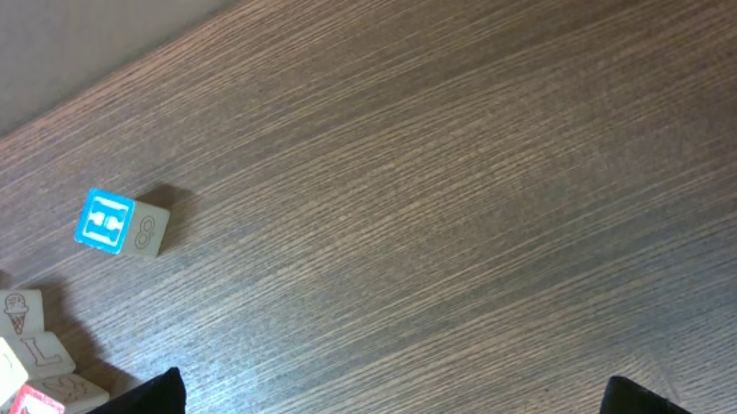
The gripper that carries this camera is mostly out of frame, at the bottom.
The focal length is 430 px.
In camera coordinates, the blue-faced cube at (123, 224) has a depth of 23 cm.
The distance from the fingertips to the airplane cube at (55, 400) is 22 cm.
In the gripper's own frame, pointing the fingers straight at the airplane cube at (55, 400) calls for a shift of 18 cm to the left and 10 cm down.
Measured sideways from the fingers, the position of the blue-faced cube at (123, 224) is 14 cm to the left.
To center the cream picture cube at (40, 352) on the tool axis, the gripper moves 20 cm to the left and 9 cm down.
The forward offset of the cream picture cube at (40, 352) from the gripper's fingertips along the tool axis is 12 cm.
